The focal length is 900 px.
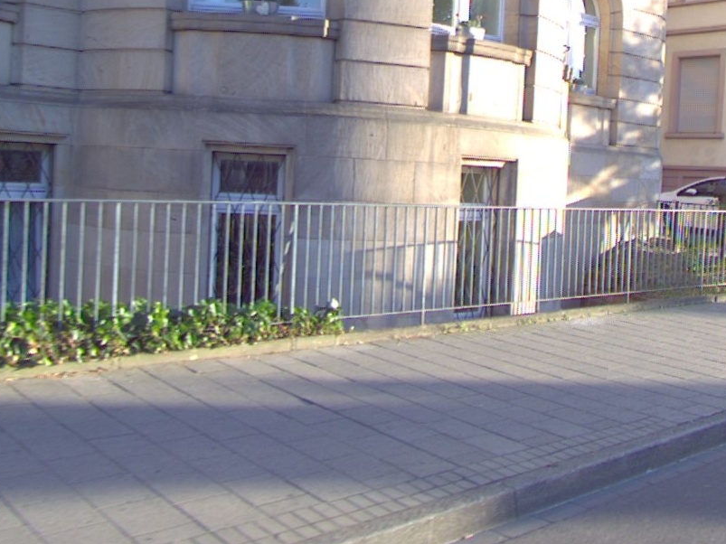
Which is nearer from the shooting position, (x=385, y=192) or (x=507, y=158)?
(x=385, y=192)

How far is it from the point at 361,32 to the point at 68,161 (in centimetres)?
336

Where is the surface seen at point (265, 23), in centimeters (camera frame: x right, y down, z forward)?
(-98, -238, 876)

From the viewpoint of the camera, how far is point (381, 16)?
912 cm

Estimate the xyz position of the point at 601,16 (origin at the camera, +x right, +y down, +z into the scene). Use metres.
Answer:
(4.25, -4.39, 15.91)

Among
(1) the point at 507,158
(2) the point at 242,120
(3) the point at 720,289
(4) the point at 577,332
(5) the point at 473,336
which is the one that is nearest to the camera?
(5) the point at 473,336

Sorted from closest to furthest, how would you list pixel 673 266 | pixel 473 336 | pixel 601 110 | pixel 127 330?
pixel 127 330 < pixel 473 336 < pixel 673 266 < pixel 601 110

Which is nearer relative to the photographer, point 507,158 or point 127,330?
point 127,330

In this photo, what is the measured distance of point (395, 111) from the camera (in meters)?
9.23

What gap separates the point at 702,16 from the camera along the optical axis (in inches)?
960

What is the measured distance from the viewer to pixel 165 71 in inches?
351

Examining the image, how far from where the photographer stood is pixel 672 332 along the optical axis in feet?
28.4

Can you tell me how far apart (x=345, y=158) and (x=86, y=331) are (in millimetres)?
3963

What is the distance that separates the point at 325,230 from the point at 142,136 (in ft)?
6.78

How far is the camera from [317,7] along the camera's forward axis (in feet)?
30.5

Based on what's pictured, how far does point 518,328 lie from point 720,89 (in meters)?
18.7

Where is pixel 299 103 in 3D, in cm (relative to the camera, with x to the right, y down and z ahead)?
(-64, -163, 893)

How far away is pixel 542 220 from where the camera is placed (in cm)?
1079

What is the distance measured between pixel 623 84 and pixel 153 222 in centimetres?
1008

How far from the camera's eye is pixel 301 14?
8817mm

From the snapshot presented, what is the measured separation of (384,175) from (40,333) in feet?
14.6

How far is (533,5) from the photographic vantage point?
10.5 meters

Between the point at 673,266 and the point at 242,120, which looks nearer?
the point at 242,120
